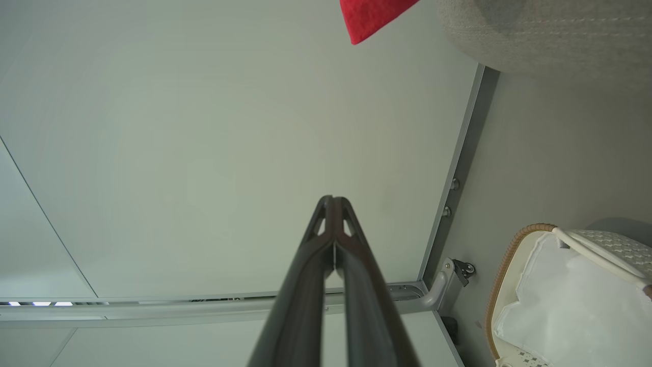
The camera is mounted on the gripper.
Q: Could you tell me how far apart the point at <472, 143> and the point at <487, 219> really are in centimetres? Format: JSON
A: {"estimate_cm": 22.1}
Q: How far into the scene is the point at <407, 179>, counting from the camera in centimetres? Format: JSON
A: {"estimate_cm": 72.1}
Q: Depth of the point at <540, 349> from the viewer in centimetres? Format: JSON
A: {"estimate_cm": 42.7}
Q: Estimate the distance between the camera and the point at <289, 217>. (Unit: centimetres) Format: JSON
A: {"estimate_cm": 74.9}
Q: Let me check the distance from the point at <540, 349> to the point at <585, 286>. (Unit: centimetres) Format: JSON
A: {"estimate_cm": 15.0}
